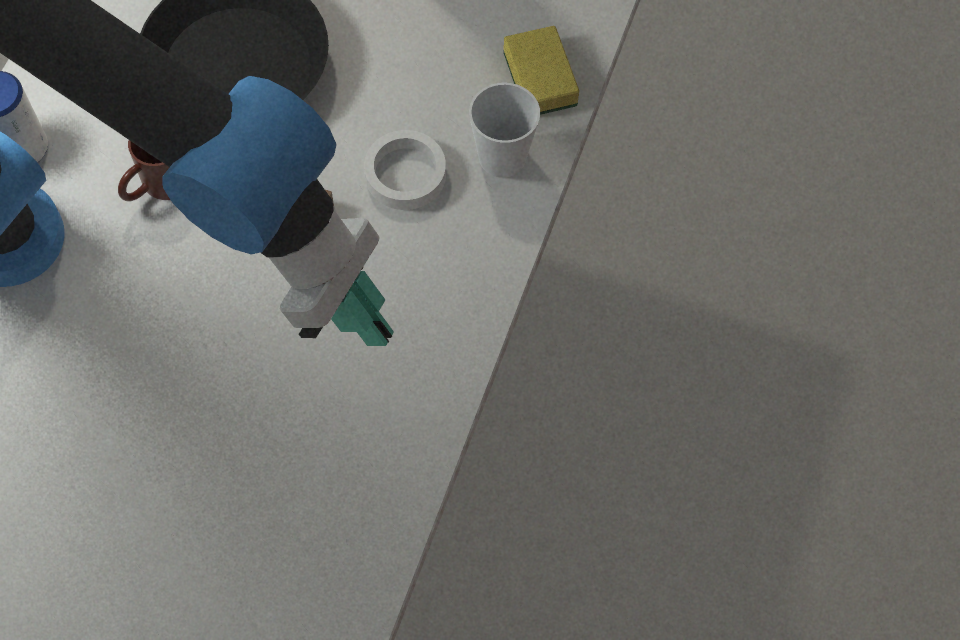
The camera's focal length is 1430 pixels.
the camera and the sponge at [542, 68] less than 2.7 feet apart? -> nope
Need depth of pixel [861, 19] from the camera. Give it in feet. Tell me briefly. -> Roughly 9.5 feet from the viewpoint.
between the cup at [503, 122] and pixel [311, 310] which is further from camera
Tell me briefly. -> The cup at [503, 122] is deeper.
